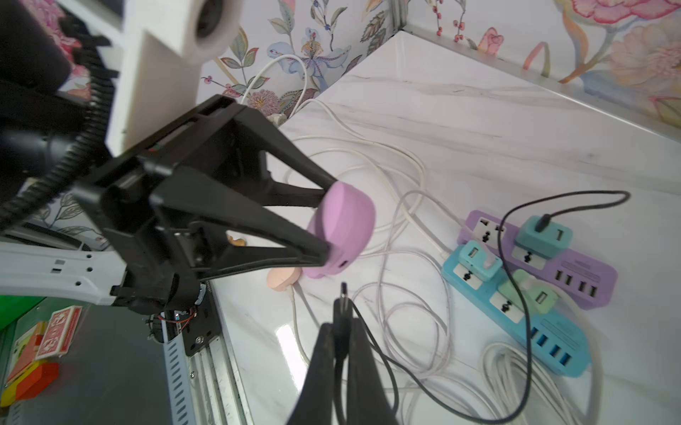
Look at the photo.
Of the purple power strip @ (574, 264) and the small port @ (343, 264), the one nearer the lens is the small port.
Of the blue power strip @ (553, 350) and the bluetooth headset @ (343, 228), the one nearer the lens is the bluetooth headset.
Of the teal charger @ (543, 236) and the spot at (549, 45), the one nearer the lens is the teal charger @ (543, 236).
